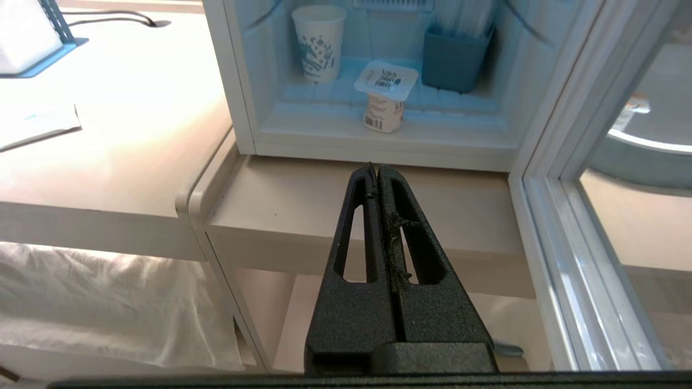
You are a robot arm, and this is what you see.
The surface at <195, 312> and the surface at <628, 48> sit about 0.786 meters from each other.
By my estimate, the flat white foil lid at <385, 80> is 0.397 meters from the camera.
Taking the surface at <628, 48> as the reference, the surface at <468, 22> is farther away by 0.187 meters.
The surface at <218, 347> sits 0.748 meters from the camera.
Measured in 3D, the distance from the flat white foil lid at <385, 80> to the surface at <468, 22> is 0.152 meters.
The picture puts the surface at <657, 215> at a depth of 0.408 meters.
